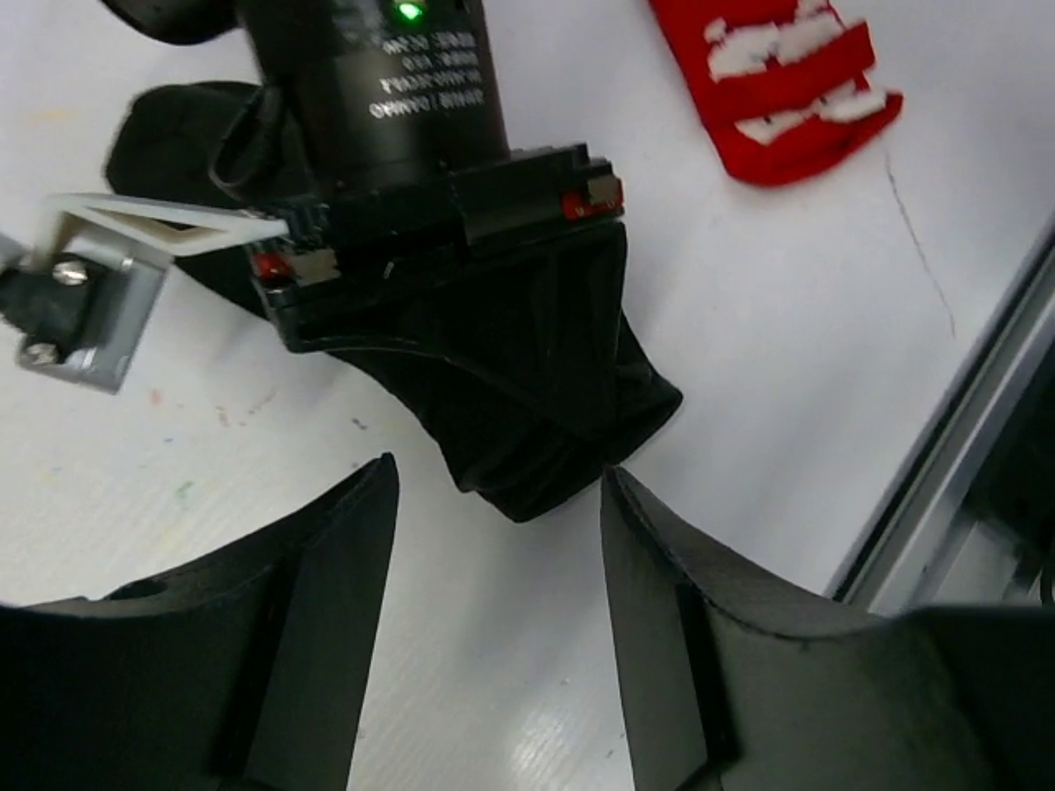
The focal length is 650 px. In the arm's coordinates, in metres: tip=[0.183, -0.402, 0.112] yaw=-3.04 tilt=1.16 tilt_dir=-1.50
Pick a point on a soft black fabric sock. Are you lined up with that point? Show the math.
Soft black fabric sock: pixel (518, 363)
Spot straight below the gripper: (491, 518)
Gap right in the image: about 0.005 m
Gap up in the image: about 0.041 m
Image right, in the arm's axes = (cos(yaw), sin(yaw)) = (cos(-3.04), sin(-3.04)) = (-0.995, -0.101)
Image up, in the arm's axes = (-sin(yaw), cos(yaw)) = (0.101, -0.995)
Move = gap right * image right + gap up * image up = 0.005 * (-0.995, -0.101) + 0.041 * (0.101, -0.995) = (-0.001, -0.041) m
New position = tip + move = (0.183, -0.402) + (-0.001, -0.041) = (0.182, -0.443) m
Distance to move = sqrt((-0.001)^2 + (-0.041)^2) = 0.041 m
Lined up (within 0.02 m)? 0.041 >= 0.02, so no
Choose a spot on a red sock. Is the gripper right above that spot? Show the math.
Red sock: pixel (775, 70)
Spot straight below the gripper: (491, 518)
Gap right in the image: about 0.118 m
Gap up in the image: about 0.194 m
Image right, in the arm's axes = (cos(yaw), sin(yaw)) = (cos(-3.04), sin(-3.04)) = (-0.995, -0.101)
Image up, in the arm's axes = (-sin(yaw), cos(yaw)) = (0.101, -0.995)
Move = gap right * image right + gap up * image up = 0.118 * (-0.995, -0.101) + 0.194 * (0.101, -0.995) = (-0.098, -0.205) m
New position = tip + move = (0.183, -0.402) + (-0.098, -0.205) = (0.085, -0.607) m
Distance to move = sqrt((-0.098)^2 + (-0.205)^2) = 0.227 m
Lined up (within 0.02 m)? 0.227 >= 0.02, so no
